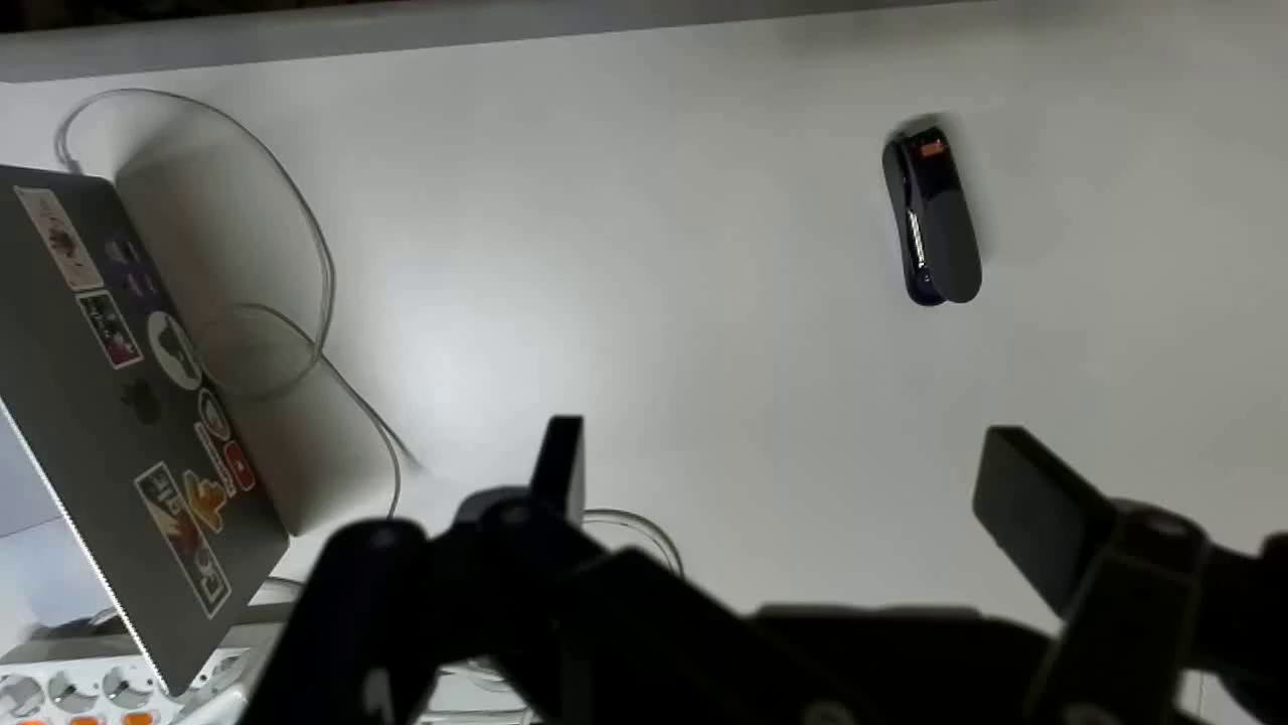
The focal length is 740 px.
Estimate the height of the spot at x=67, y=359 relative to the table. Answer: About 0.156m.
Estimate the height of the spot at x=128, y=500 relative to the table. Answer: About 0.172m.
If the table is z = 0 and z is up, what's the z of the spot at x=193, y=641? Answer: About 0.182m.
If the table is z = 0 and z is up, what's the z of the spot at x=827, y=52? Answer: About 0.000m.
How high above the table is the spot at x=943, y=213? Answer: About 0.046m.
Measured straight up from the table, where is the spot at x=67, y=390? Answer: About 0.169m.
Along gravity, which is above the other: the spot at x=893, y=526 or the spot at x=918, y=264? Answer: The spot at x=918, y=264.
